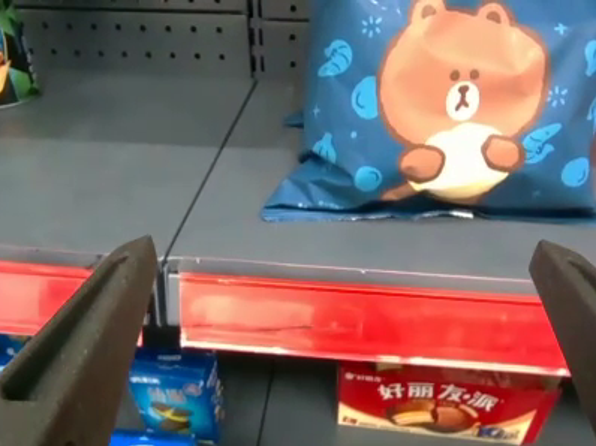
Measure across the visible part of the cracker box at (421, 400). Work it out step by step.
Physical span ≈ 26.5 cm
Edges: (339, 393), (548, 412)
Apparent span = √((548 − 339)² + (412 − 393)²) = 210 px
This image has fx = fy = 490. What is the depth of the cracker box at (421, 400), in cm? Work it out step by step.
Depth = focal length × physical span ÷ apparent span = 490 × 26.5 ÷ 210 = 61.8 cm
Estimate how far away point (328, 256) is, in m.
0.269
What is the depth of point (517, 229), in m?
0.292
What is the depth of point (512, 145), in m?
0.258
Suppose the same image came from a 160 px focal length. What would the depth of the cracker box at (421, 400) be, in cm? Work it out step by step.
Depth = focal length × physical span ÷ apparent span = 160 × 26.5 ÷ 210 = 20.2 cm
